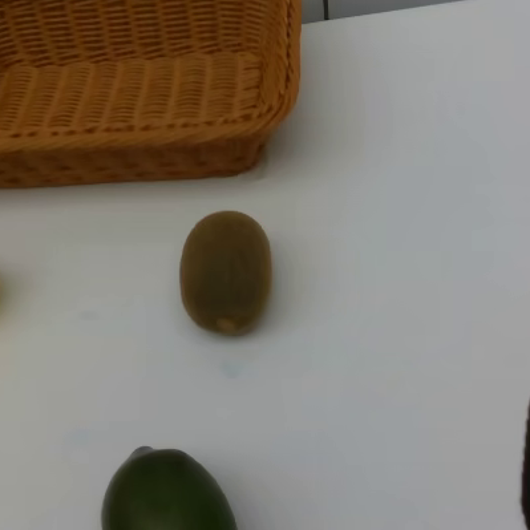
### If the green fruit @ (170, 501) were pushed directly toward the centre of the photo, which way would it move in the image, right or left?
Right.

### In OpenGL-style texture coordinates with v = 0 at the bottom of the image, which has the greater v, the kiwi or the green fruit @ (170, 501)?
The kiwi.

